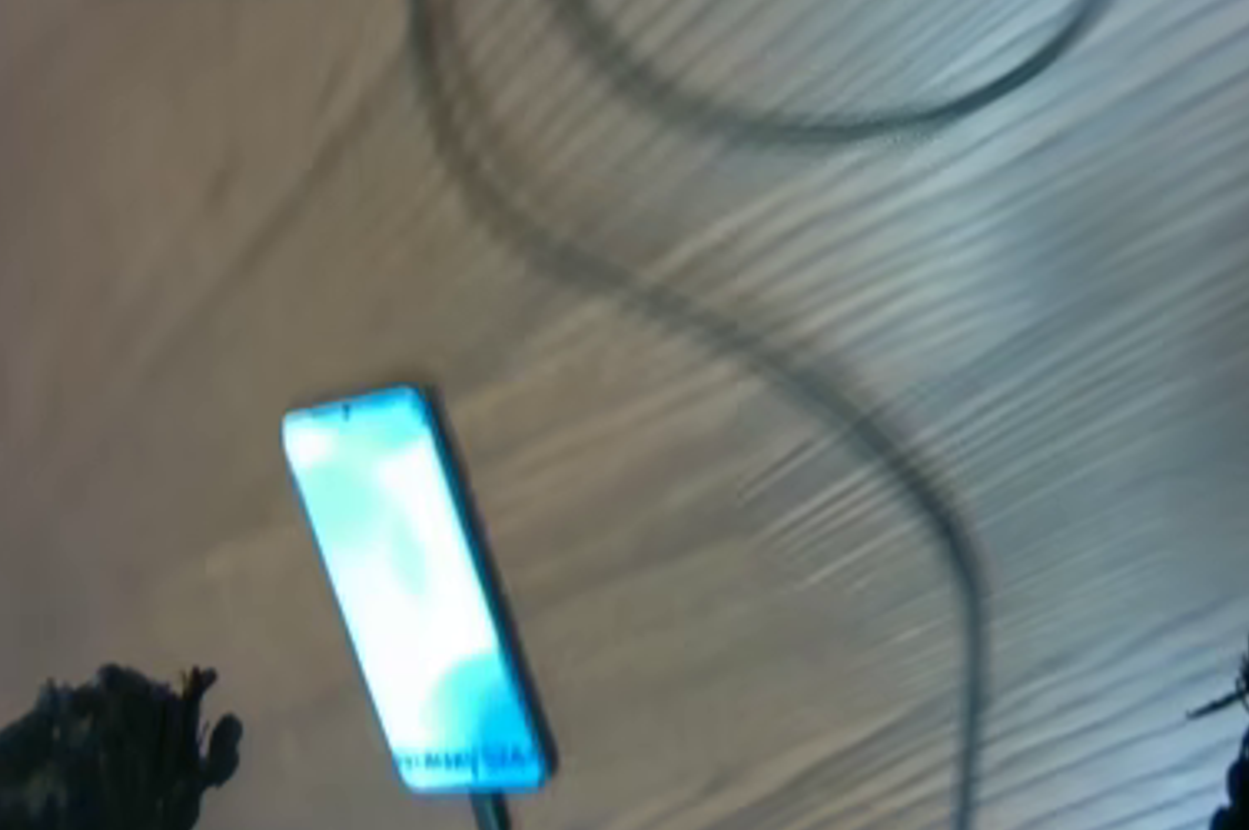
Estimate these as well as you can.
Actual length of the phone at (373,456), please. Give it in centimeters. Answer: 16.3 cm
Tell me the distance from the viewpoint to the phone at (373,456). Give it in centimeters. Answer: 40.2 cm
